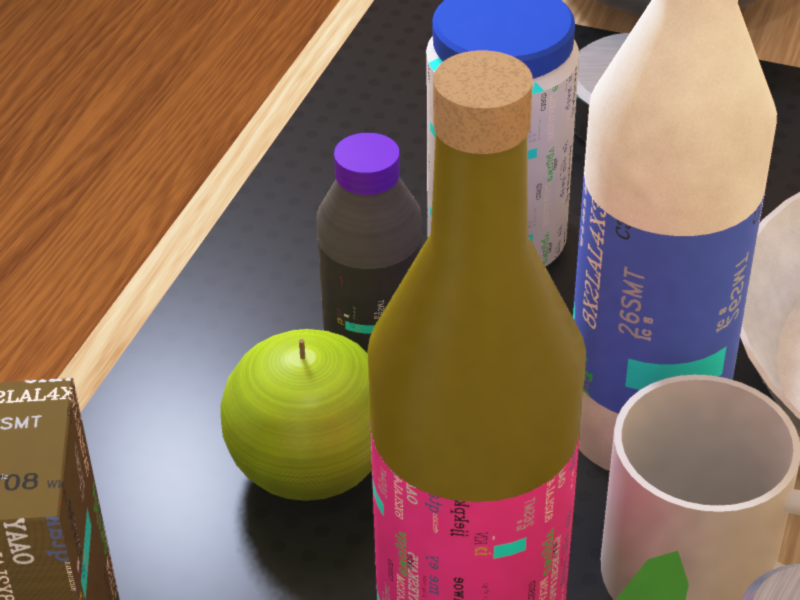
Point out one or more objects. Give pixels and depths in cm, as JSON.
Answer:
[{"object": "bottle", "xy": [476, 370], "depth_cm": 54.7}]

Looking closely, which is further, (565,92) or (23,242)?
(23,242)

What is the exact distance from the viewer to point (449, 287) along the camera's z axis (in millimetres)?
540

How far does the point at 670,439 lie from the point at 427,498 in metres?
0.19

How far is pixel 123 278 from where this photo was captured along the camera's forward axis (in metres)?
1.90

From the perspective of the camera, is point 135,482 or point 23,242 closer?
point 135,482

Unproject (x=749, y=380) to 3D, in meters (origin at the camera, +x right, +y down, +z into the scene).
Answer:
(0.173, 0.040, 0.829)

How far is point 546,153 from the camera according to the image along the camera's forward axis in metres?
0.83

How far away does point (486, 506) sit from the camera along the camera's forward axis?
58.0 cm

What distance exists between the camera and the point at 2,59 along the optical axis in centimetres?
222.3

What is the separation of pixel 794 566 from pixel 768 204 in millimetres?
388

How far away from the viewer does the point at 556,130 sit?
826mm

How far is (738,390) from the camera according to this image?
0.71 metres

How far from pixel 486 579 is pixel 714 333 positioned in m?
0.18

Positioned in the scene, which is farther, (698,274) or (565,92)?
(565,92)

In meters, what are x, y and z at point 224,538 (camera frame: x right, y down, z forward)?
(-0.080, 0.109, 0.760)

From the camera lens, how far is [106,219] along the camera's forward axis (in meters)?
1.98
